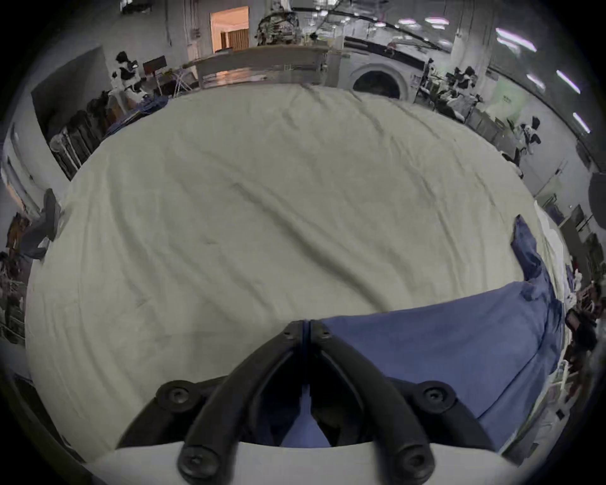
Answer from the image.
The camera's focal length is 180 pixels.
**Which has the larger distance to the camera, the spot at pixel (337, 345) or the spot at pixel (414, 299)?**
the spot at pixel (414, 299)

**Which has the larger distance to the camera, the spot at pixel (437, 255) or the spot at pixel (325, 340)?**
the spot at pixel (437, 255)

**Which has the larger distance to the camera, the spot at pixel (217, 252) or the spot at pixel (182, 341)?**
the spot at pixel (217, 252)

**How distant is the spot at pixel (231, 188) from the spot at pixel (325, 340) (inches)?**
6.9 inches

**Depth to the spot at pixel (231, 188), please. In inches, please.**
7.2 inches

